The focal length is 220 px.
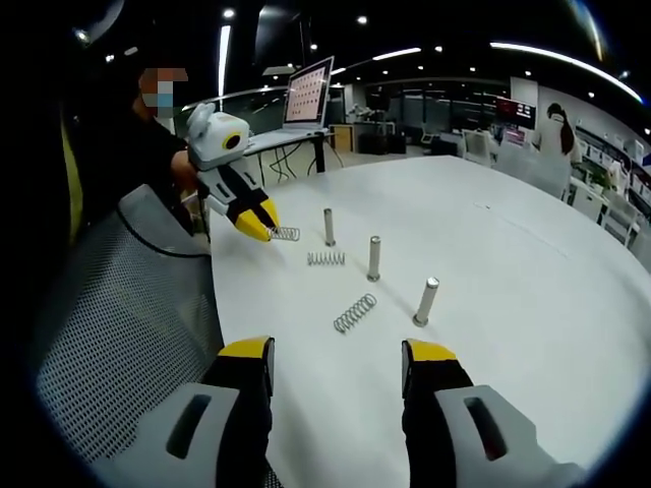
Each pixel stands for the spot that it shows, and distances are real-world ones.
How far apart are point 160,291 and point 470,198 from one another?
2.152ft

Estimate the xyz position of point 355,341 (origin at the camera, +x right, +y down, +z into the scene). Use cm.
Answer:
(2.1, 9.1, 19.6)

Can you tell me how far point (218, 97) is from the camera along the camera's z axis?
4002mm

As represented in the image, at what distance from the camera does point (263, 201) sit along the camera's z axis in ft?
0.90

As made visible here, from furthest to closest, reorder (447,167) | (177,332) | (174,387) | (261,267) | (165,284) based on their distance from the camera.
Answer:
(447,167)
(261,267)
(165,284)
(177,332)
(174,387)

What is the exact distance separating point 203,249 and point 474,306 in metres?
0.42

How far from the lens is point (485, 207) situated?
432 mm

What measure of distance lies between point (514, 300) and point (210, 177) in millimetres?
431

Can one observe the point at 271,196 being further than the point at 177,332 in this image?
Yes

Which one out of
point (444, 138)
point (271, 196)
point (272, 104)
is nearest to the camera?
point (271, 196)

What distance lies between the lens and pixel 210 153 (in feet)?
0.70

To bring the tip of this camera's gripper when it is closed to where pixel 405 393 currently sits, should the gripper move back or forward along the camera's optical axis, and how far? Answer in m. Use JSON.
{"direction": "back", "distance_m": 0.047}

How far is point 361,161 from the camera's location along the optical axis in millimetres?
4066

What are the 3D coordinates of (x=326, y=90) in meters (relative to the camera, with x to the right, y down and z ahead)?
(-0.021, -0.446, 0.495)

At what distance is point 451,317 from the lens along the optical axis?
0.20 metres

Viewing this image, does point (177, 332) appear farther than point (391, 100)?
No

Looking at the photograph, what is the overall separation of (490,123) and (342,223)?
4.87m

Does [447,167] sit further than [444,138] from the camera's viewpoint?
No

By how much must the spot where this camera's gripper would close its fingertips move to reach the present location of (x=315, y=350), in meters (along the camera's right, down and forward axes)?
(-0.021, 0.037, 0.065)

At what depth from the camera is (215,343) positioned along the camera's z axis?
21.3 cm

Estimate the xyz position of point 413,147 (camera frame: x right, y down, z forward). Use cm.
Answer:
(201.8, -252.4, 476.8)

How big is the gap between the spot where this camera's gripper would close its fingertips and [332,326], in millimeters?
89

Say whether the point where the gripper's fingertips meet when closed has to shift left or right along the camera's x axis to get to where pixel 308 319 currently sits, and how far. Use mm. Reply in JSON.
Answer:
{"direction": "left", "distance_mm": 31}

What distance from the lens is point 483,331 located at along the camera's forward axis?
180 mm

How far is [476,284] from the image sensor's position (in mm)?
239

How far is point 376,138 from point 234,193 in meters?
5.03

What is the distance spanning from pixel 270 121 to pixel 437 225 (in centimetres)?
539.2
